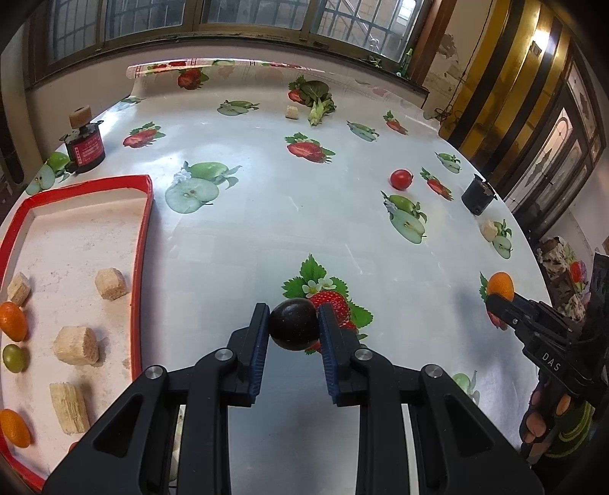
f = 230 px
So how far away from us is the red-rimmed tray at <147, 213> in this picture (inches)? 6.9 in
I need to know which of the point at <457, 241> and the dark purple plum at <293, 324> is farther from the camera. The point at <457, 241>
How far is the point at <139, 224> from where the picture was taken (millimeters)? 192 mm
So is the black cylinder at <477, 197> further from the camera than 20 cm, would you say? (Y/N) Y
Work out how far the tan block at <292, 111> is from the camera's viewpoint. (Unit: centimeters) 38.7 cm
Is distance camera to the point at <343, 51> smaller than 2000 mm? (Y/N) Y
